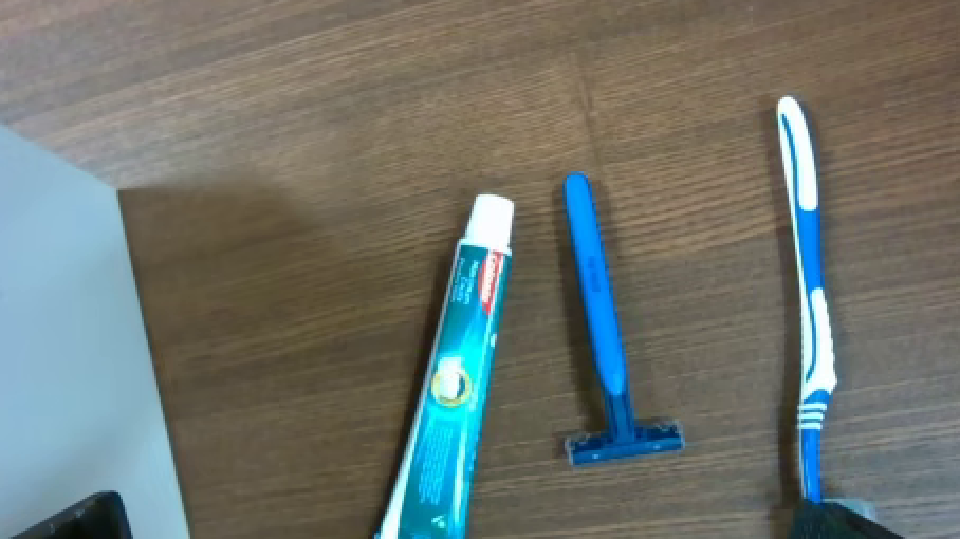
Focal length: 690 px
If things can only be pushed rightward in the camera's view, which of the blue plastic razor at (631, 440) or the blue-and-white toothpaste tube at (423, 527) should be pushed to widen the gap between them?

the blue plastic razor

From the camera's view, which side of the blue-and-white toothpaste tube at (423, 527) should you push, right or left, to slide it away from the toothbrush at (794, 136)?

right

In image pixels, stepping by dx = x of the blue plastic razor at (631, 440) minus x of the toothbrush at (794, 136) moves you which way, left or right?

left

